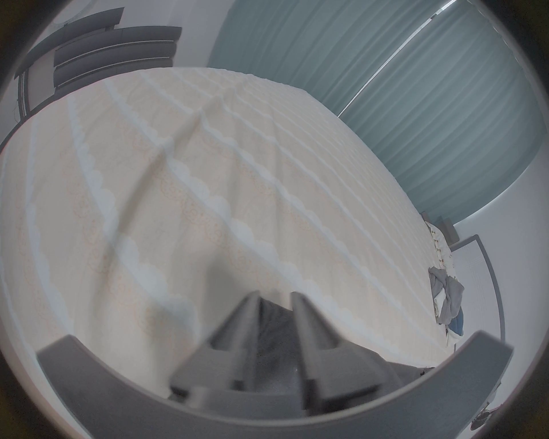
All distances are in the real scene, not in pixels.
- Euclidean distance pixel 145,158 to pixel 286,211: 155 mm.
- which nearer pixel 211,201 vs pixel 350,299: Pixel 211,201.
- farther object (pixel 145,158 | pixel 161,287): Pixel 145,158.
